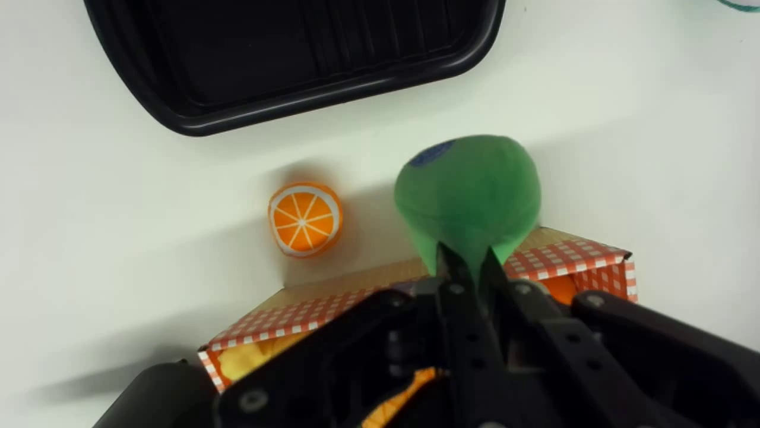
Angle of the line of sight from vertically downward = 22 degrees
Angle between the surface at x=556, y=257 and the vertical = 14 degrees
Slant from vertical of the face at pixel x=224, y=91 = 89 degrees
